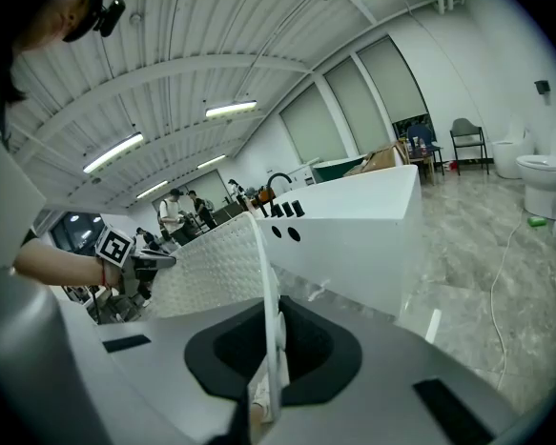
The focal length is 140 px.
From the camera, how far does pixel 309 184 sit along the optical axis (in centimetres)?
391.5

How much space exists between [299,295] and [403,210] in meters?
0.891

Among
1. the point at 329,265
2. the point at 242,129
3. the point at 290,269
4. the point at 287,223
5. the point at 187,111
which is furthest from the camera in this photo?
the point at 242,129

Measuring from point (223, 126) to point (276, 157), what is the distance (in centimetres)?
208.9

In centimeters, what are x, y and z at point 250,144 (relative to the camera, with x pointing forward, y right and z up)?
(578.5, -119.5, 338.2)

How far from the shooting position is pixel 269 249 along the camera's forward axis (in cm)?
139.5

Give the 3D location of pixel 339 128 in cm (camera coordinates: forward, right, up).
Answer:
(287.0, 142.4, 220.2)

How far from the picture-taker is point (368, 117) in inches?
92.58

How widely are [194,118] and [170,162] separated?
2314 mm

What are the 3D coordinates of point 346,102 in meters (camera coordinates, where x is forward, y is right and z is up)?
(2.495, 1.503, 2.679)

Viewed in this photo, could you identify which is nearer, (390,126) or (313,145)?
(390,126)

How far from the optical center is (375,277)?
0.543 metres

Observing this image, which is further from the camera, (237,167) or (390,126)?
(237,167)

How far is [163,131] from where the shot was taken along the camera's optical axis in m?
2.442

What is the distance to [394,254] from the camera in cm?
42.3

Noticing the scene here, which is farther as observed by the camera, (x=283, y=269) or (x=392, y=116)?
(x=392, y=116)

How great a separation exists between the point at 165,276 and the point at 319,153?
14.173ft

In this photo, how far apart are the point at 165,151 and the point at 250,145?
3.448 metres

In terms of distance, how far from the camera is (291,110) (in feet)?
11.949

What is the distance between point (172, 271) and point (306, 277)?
3.224 feet

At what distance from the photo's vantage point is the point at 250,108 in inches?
141.25

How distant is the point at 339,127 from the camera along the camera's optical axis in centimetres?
286.1

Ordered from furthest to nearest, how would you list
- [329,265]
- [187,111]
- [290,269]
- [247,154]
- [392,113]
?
[247,154]
[187,111]
[392,113]
[290,269]
[329,265]
